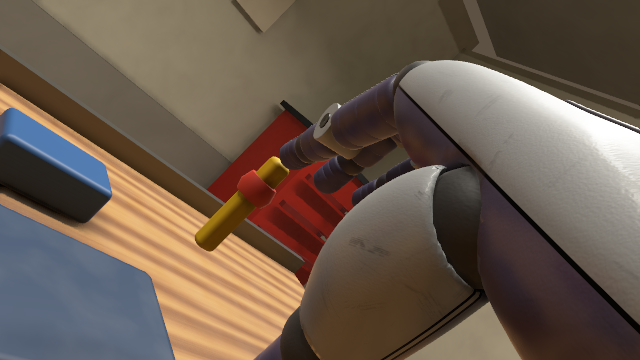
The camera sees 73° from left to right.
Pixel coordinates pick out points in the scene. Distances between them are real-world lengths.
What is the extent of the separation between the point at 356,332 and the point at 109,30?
3500 millimetres

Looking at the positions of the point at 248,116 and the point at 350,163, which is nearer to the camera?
the point at 350,163

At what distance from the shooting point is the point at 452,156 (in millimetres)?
90

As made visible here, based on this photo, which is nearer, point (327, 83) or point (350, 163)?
point (350, 163)

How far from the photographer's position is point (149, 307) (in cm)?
30.4

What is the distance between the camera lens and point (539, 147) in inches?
2.82

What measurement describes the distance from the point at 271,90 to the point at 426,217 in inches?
154.90

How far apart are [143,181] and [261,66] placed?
314.9 cm

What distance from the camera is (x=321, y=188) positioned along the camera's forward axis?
0.742 feet

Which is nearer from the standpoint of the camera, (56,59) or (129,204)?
(129,204)

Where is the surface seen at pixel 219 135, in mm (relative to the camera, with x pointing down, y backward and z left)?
(-396, -3871, 894)

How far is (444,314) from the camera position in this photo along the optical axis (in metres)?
0.08

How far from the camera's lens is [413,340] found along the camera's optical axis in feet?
0.29

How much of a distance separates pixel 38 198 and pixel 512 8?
12.453 ft

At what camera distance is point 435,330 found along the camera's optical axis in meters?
0.09

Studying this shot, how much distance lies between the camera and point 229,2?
3365 millimetres

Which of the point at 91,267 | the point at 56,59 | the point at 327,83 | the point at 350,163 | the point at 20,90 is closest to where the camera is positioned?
the point at 350,163

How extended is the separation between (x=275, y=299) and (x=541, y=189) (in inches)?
31.16

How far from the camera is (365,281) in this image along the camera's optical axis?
8.6 cm

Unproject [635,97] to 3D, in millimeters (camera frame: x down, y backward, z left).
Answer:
(-603, -3182, -2307)

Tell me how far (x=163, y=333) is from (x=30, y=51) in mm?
3287

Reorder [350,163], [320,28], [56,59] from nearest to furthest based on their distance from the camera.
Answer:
[350,163] < [56,59] < [320,28]

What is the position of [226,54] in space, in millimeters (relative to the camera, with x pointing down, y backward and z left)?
(-1024, -3550, 763)
